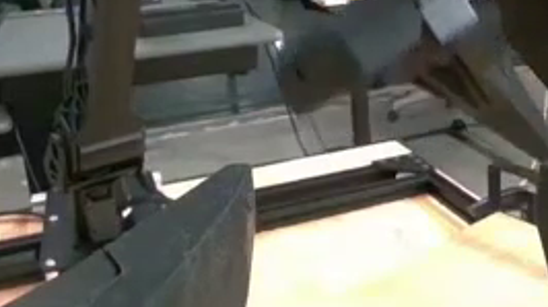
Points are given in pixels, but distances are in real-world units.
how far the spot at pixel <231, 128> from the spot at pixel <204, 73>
272.6 cm.
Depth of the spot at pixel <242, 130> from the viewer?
385.9 cm.
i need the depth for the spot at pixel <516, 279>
34.8 cm.
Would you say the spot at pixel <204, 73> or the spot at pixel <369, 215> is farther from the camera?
The spot at pixel <204, 73>.
